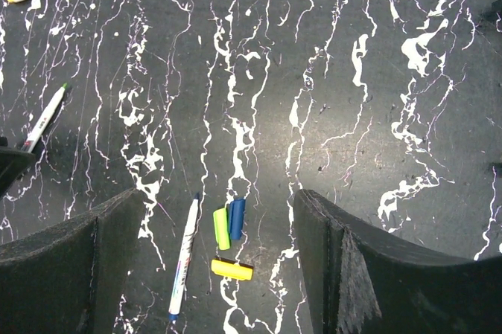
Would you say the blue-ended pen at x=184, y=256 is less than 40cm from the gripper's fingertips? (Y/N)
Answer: Y.
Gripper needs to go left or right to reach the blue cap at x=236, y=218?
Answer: Right.
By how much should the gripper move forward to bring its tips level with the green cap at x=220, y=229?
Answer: 7.3cm.
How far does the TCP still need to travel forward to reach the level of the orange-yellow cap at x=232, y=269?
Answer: 3.9cm.
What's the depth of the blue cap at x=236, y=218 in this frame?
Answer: 32.6cm.
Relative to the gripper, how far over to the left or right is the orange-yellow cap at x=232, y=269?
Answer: 0.6cm to the right.
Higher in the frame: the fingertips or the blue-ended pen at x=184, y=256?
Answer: The fingertips.
